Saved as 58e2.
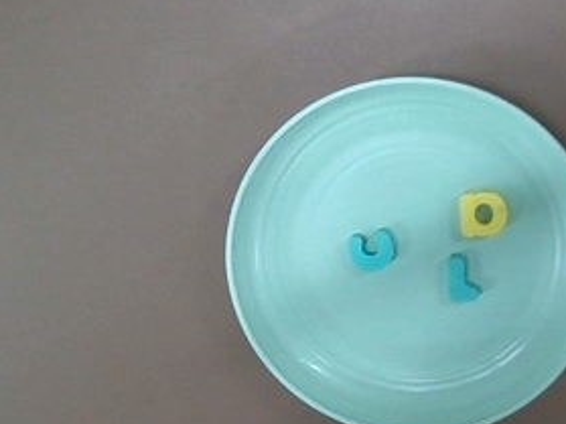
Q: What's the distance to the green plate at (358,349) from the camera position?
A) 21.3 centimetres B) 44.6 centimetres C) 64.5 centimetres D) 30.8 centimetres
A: B
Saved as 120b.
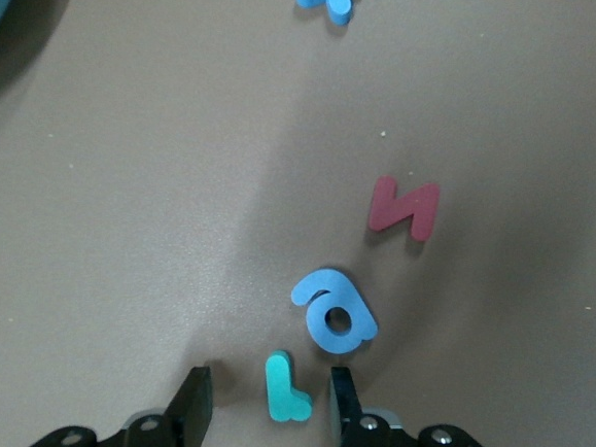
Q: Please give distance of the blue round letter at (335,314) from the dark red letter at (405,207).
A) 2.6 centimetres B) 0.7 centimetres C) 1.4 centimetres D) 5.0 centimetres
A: D
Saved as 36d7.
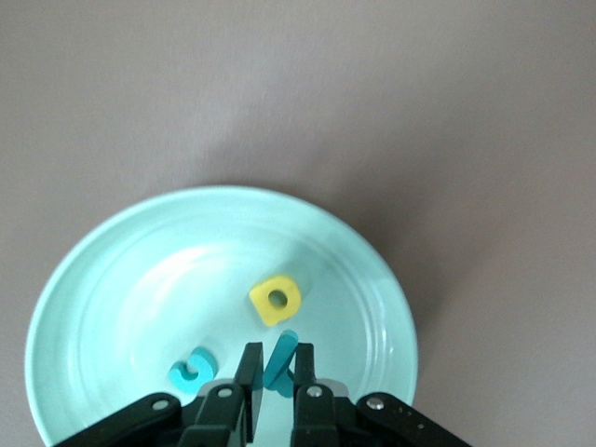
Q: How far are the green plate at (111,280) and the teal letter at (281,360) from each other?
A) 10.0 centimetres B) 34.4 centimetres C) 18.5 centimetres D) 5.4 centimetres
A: A
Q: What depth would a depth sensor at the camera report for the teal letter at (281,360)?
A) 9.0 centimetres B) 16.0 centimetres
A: B
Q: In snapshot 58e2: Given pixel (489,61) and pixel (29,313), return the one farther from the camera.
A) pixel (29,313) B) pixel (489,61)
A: A
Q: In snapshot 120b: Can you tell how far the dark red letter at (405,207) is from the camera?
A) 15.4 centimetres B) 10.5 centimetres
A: A
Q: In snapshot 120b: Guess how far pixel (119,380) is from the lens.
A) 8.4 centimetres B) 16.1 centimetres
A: B
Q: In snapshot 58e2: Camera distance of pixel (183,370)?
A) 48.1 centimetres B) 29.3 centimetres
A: A
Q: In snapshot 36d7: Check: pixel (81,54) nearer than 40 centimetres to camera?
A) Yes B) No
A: A
